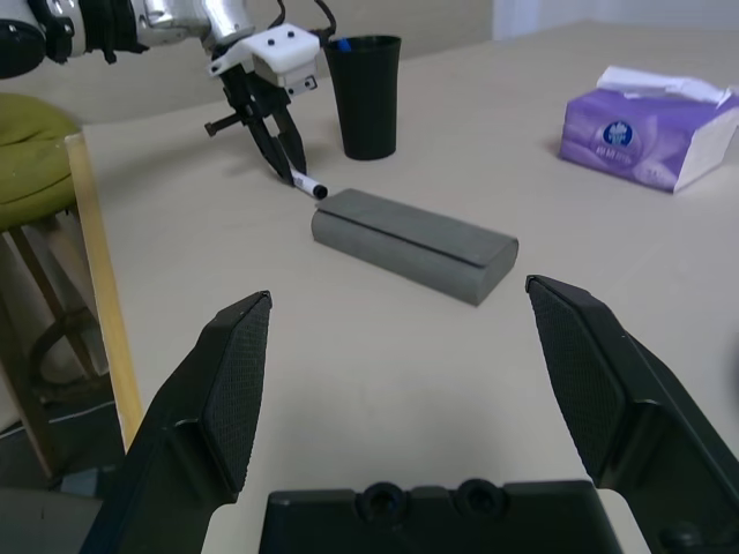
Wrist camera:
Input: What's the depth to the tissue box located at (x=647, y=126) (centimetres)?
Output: 39.4 cm or so.
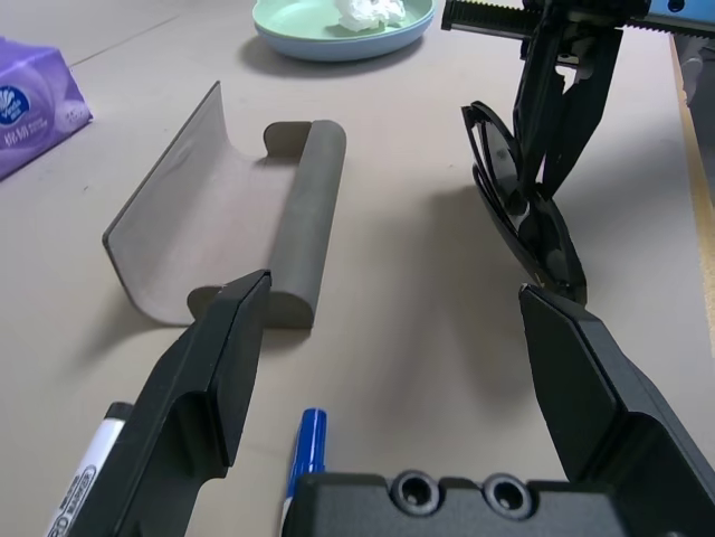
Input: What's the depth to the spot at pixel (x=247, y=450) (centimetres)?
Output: 17.1 cm or so.
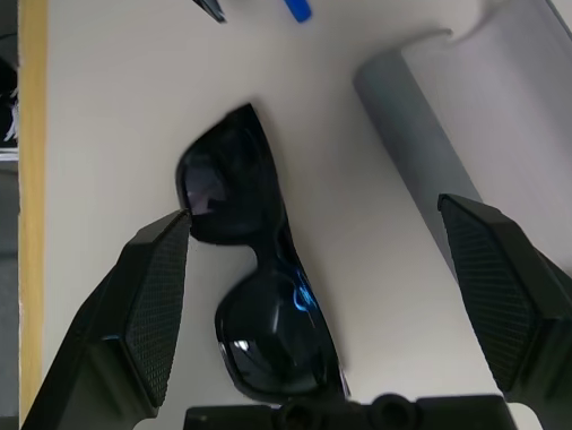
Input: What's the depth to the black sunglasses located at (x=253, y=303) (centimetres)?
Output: 20.8 cm or so.
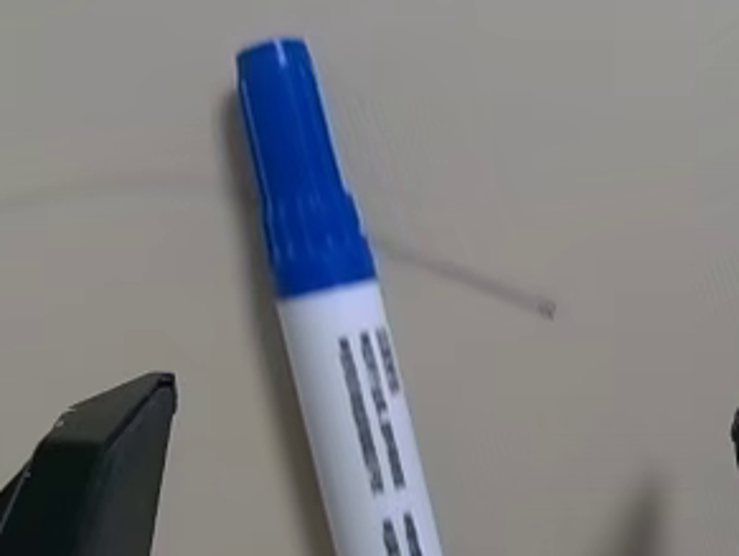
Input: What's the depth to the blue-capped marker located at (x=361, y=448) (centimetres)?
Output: 13.0 cm or so.
